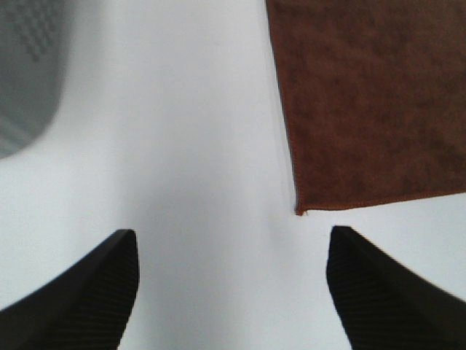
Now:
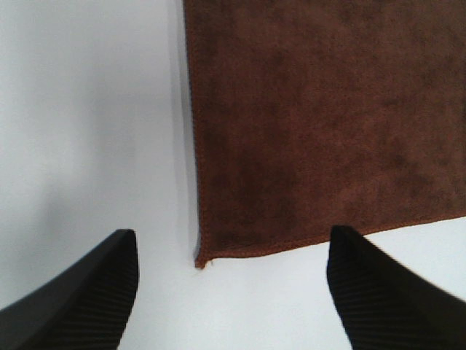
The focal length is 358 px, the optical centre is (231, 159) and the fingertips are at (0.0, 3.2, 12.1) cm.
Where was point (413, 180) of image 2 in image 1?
[453, 158]
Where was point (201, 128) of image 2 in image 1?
[291, 125]
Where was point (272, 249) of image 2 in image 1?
[349, 205]
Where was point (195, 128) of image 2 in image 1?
[287, 125]
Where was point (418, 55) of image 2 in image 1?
[438, 72]
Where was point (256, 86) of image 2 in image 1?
[323, 98]
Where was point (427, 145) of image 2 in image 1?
[459, 132]
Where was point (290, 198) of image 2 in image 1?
[358, 170]
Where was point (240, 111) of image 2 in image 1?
[315, 114]
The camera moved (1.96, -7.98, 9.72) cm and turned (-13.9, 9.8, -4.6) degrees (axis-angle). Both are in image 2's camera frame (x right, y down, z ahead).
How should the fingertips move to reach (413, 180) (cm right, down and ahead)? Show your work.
In image 1: (453, 158)
Lens distortion: small
With the camera's turn undone = (453, 158) rotated by (13.9, -9.8, 4.6) degrees = (382, 88)
Parallax in y = 88 - 180 = -92 px
Pixels from centre = 88 - 159 = -71 px
Depth = (focal length * move down - pixels from centre * move ahead) / parallax = (358 * (-7.98) - (-71) * 9.72) / (-92) = (-2856.84 - (-690.12)) / (-92) = -2166.72 / (-92) = 23.6 cm
Right of the camera = (x - centre x) * depth / focal length = (413 - 231) * 23.6 / 358 = 12.0 cm
Down from the camera = (y - centre y) * depth / focal length = (180 - 159) * 23.6 / 358 = 1.4 cm
Offset = (right, down, depth) - fingertips = (12.0, 1.4, 23.6) - (0.0, 3.2, 12.1) = (12.0, -1.8, 11.5) cm
If I closed now, would that point be between the fingertips? no
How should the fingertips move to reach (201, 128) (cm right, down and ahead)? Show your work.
In image 1: (291, 125)
Lens distortion: small
With the camera's turn undone = (291, 125) rotated by (13.9, -9.8, 4.6) degrees = (237, 37)
Parallax in y = 37 - 128 = -91 px
Pixels from centre = 37 - 159 = -122 px
Depth = (focal length * move down - pixels from centre * move ahead) / parallax = (358 * (-7.98) - (-122) * 9.72) / (-91) = (-2856.84 - (-1185.84)) / (-91) = -1671 / (-91) = 18.4 cm
Right of the camera = (x - centre x) * depth / focal length = (201 - 231) * 18.4 / 358 = -1.5 cm
Down from the camera = (y - centre y) * depth / focal length = (128 - 159) * 18.4 / 358 = -1.6 cm
Offset = (right, down, depth) - fingertips = (-1.5, -1.6, 18.4) - (0.0, 3.2, 12.1) = (-1.5, -4.8, 6.3) cm
If I closed now, would that point be between the fingertips? no
